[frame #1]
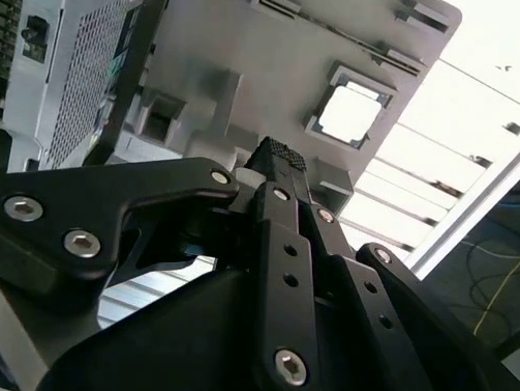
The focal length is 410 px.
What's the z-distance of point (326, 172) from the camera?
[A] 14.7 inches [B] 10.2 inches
[A]
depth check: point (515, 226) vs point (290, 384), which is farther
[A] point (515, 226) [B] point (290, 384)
[A]
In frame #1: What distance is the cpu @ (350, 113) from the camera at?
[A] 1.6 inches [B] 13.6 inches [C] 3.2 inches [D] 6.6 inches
[B]
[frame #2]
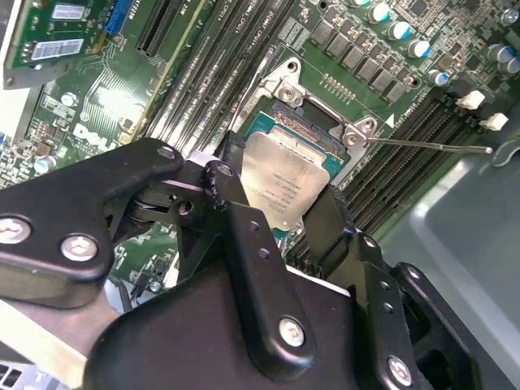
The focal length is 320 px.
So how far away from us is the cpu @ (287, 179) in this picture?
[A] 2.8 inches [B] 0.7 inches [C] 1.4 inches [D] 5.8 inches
[D]
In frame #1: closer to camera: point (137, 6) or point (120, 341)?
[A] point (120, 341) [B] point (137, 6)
[A]
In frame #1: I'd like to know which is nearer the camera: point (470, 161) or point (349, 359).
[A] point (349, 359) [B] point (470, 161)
[A]
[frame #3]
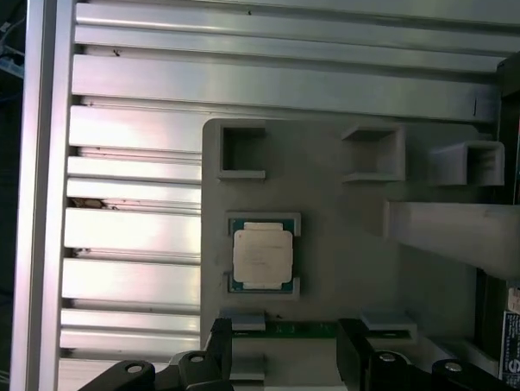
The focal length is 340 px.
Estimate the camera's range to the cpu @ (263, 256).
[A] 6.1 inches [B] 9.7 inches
[B]
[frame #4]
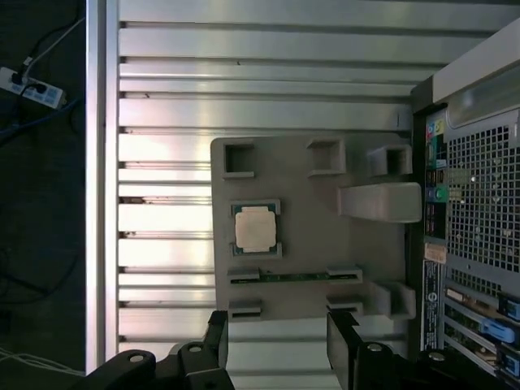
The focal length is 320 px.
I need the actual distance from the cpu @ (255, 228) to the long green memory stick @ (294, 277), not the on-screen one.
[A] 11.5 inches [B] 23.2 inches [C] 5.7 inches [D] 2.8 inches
[D]
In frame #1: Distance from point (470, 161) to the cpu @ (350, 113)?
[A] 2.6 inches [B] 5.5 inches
[B]
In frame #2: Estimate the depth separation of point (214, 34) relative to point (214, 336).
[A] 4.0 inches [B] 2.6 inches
[A]
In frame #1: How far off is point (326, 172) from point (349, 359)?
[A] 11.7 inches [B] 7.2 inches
[A]
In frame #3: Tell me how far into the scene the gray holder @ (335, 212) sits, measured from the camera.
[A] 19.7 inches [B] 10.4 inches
[B]
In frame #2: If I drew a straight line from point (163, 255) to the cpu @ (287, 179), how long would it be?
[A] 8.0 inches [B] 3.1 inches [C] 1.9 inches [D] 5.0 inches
[D]
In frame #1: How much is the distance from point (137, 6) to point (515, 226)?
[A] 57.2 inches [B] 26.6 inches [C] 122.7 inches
[A]
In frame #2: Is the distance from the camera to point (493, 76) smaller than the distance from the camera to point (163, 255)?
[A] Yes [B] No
[A]
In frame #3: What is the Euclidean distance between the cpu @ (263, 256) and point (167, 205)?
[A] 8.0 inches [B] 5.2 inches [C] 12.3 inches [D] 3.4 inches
[D]
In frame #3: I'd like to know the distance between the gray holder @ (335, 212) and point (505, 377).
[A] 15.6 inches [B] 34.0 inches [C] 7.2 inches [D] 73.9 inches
[C]
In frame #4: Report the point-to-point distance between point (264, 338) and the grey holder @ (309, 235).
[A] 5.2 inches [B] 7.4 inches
[A]
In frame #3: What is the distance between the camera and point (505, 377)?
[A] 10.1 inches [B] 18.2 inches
[A]
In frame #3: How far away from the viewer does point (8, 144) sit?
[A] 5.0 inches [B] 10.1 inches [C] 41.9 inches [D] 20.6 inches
[C]
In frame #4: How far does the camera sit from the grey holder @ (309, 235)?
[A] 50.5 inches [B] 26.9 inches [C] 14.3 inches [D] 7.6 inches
[C]
